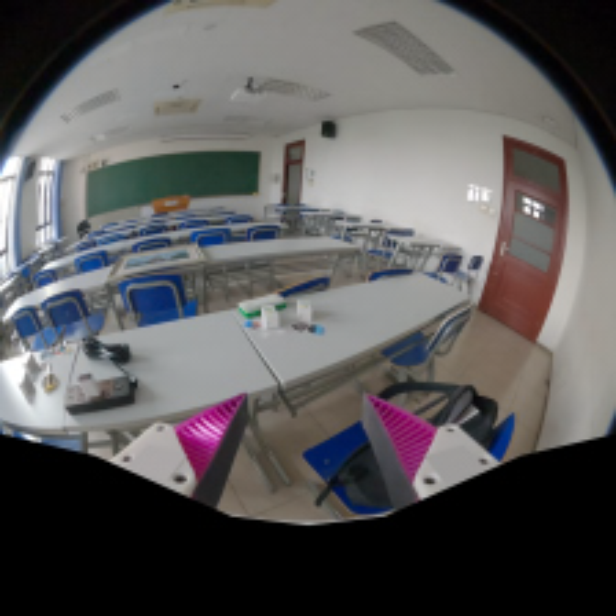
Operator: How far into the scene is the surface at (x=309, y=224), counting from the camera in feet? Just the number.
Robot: 17.2
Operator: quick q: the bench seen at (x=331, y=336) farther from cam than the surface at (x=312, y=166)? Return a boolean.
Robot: False
